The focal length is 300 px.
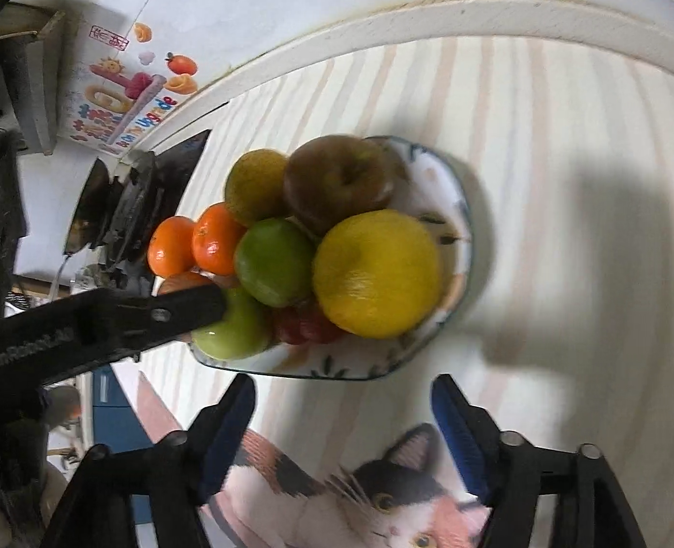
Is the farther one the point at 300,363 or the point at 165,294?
the point at 300,363

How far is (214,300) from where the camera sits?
129 mm

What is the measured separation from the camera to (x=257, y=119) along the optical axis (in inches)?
13.54

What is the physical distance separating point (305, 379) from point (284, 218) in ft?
0.374

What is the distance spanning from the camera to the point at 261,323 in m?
0.195

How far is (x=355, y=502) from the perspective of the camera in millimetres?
159

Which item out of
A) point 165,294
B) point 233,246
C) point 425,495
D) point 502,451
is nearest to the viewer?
point 502,451

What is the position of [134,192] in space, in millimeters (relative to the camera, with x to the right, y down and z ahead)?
(-440, -187, 526)

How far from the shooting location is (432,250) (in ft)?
0.416

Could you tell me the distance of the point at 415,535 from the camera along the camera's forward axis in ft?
0.425

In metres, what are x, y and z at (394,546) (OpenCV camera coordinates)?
(0.038, 0.178, 0.133)

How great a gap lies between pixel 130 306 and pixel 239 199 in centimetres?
11.8

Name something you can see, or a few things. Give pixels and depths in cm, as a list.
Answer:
- dark stove (122, 204): 53.7 cm
- patterned plate (461, 223): 14.3 cm
- striped tablecloth (562, 165): 13.8 cm
- brown fruit (340, 180): 15.5 cm
- fuzzy yellow-green fruit (257, 185): 18.4 cm
- yellow citrus (376, 274): 12.2 cm

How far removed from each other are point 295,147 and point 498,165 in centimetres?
19.3

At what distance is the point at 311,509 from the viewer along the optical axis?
174 mm

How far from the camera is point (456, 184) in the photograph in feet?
0.485

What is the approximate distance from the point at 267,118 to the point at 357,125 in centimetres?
15.0

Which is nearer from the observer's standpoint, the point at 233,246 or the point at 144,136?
the point at 233,246
